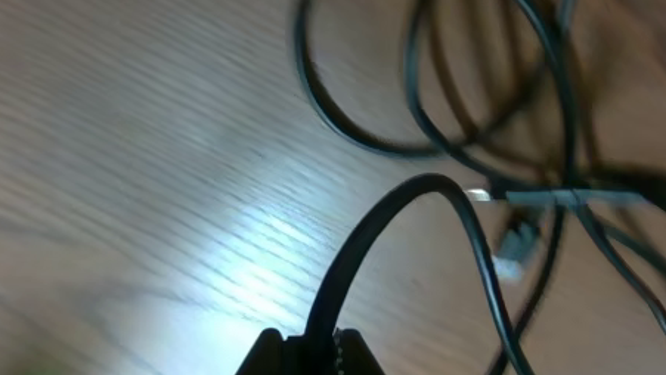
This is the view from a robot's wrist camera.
the spot at (x=238, y=334)/the spot at (x=28, y=36) closer to camera = The spot at (x=28, y=36).
the spot at (x=167, y=210) depth from viewpoint = 8.5 inches.
measured depth of the spot at (x=201, y=200) = 8.4 inches.
range the spot at (x=238, y=334) to the spot at (x=121, y=232) = 3.1 inches.
direct distance the spot at (x=570, y=228)–the spot at (x=167, y=210) = 7.0 inches.
